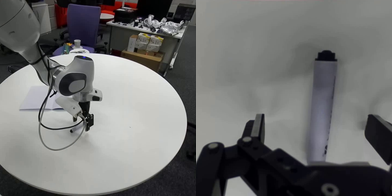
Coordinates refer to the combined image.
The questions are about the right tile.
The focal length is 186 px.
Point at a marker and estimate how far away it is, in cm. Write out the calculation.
Location: (322, 108)
Endpoints: (310, 106), (332, 108)
Apparent size = √((332 − 310)² + (108 − 106)²) = 22 px
Real size ≈ 1.7 cm
Distance = focal length × real size ÷ apparent size = 186 × 1.7 ÷ 22 = 14.4 cm
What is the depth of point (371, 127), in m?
0.148
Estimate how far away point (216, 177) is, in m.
0.084
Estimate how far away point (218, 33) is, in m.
0.157
